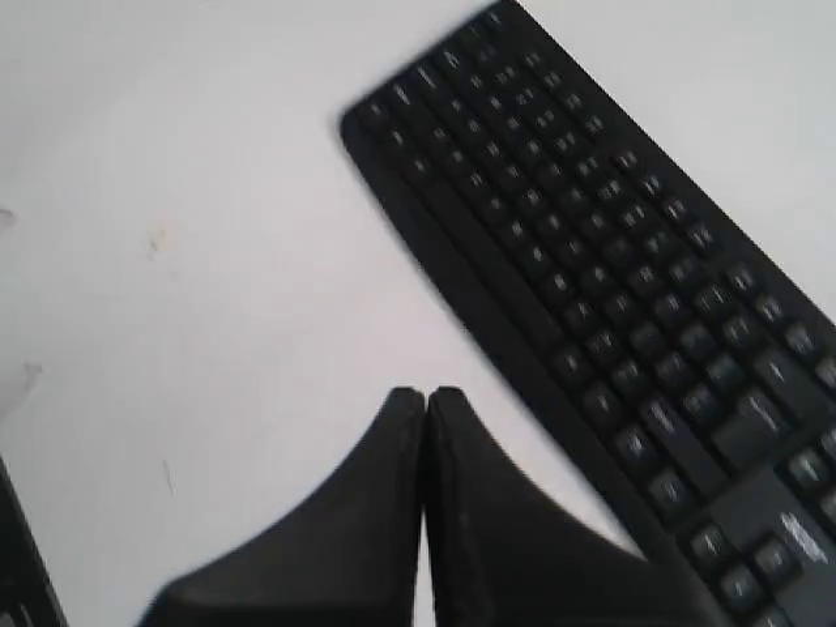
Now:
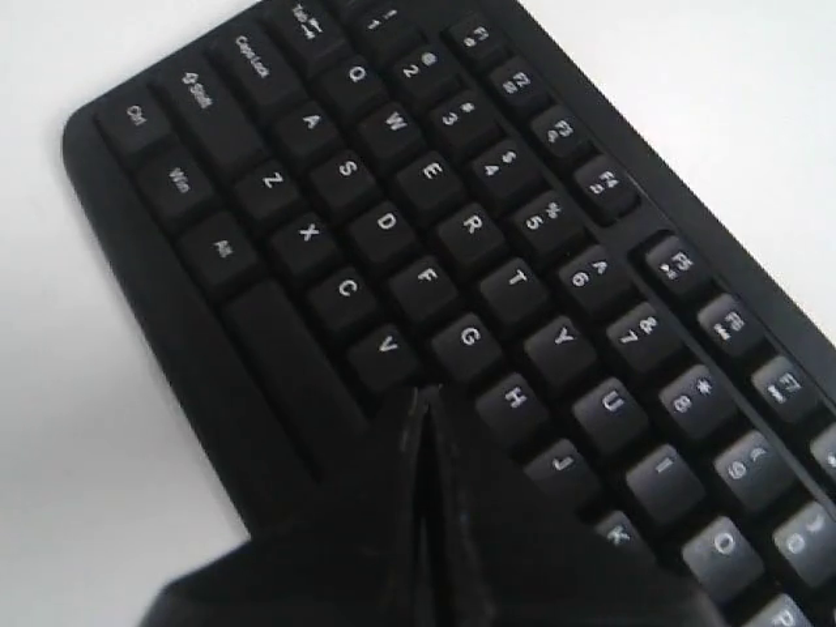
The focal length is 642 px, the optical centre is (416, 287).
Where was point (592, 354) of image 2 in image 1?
[590, 200]
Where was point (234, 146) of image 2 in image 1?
[421, 120]
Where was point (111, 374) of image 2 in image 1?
[368, 227]
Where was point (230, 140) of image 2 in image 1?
[419, 117]
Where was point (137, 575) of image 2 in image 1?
[387, 307]
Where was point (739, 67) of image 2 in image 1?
[677, 64]
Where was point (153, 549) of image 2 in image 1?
[393, 297]
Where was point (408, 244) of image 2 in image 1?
[503, 158]
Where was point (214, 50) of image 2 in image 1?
[408, 76]
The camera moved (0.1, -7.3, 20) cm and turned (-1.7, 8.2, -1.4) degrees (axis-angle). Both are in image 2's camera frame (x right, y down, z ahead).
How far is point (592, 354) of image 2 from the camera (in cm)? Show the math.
In image 1: (590, 200)
Lens distortion: small
Without the rotation = (590, 200) rotated by (1.7, -8.2, 1.4) degrees = (497, 186)
Parallax in y = 186 - 354 = -168 px
Pixels from centre = 186 - 287 = -101 px
Depth = (focal length * move down - pixels from centre * move ahead) / parallax = (642 * (-7.3) - (-101) * 20) / (-168) = (-4686.6 - (-2020)) / (-168) = -2666.6 / (-168) = 15.9 cm
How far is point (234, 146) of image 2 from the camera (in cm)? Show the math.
In image 1: (421, 120)
Lens distortion: small
Without the rotation = (421, 120) rotated by (1.7, -8.2, 1.4) degrees = (333, 97)
Parallax in x = 333 - 234 = 99 px
Pixels from centre = 333 - 416 = -83 px
Depth = (focal length * move right - pixels from centre * move ahead) / parallax = (642 * 0.1 - (-83) * 20) / 99 = (64.2 - (-1660)) / 99 = 1724.2 / 99 = 17.4 cm
